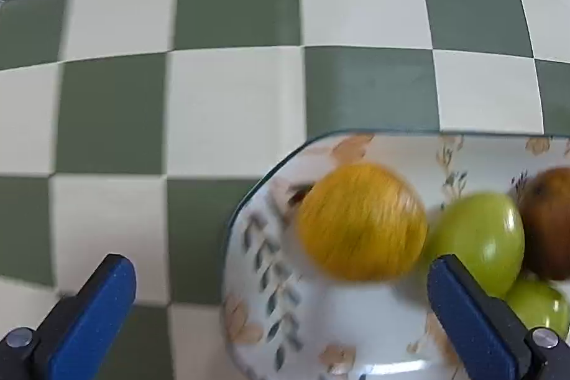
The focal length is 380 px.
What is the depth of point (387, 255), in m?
0.148
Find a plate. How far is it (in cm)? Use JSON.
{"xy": [337, 351], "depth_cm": 19.3}
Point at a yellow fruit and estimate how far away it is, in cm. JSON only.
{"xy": [361, 221], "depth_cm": 14.6}
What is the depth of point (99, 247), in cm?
21.2
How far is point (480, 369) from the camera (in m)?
0.073
